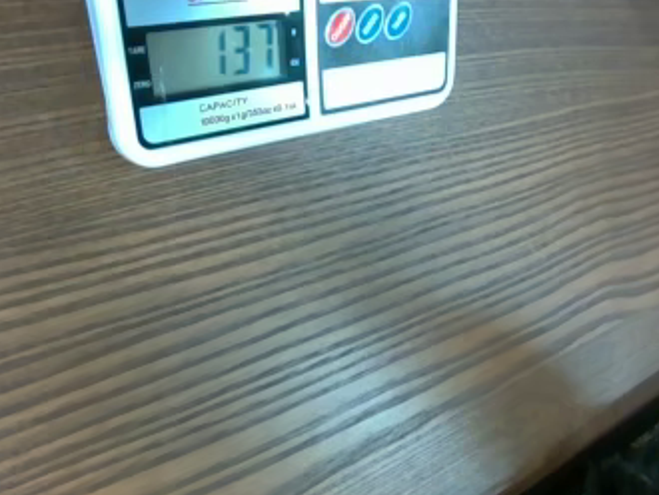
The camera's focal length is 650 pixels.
**Question:** Does the display at (x=212, y=56) stretch wider than 3cm?
Options: Yes | No
**Answer:** No

